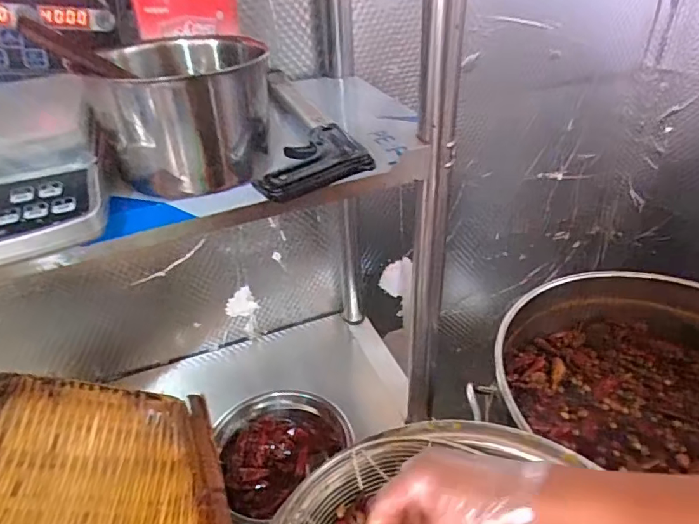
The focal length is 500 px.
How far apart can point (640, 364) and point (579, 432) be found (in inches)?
7.75

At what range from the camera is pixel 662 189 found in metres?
1.078

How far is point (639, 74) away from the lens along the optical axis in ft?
3.154

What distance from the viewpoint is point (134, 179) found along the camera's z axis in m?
0.427

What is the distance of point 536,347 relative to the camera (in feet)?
2.842

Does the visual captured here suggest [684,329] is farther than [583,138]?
No

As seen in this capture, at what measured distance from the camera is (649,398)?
79.2 centimetres

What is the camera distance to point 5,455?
615mm

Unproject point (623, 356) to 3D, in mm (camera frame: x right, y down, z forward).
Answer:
(475, 164, 858)

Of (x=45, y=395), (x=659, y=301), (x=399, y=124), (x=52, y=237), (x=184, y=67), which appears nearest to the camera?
(x=52, y=237)

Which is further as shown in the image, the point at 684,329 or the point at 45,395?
the point at 684,329

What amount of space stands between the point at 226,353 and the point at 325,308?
0.205 meters

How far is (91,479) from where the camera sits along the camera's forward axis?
0.637 meters

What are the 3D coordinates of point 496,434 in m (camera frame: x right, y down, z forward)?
(0.172, 0.202, 0.580)

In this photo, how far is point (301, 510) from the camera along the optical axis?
1.662 ft

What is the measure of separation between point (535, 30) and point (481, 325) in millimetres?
652

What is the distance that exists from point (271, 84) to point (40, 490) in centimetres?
58.5

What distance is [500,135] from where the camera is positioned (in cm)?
92.1

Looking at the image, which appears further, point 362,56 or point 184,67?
point 362,56

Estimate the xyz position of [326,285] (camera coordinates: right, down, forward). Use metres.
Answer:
(-0.043, 0.045, 0.953)

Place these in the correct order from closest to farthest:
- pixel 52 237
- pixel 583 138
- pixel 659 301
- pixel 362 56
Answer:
1. pixel 52 237
2. pixel 362 56
3. pixel 659 301
4. pixel 583 138

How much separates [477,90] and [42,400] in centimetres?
81.2

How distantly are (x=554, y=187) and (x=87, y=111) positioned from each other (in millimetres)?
938
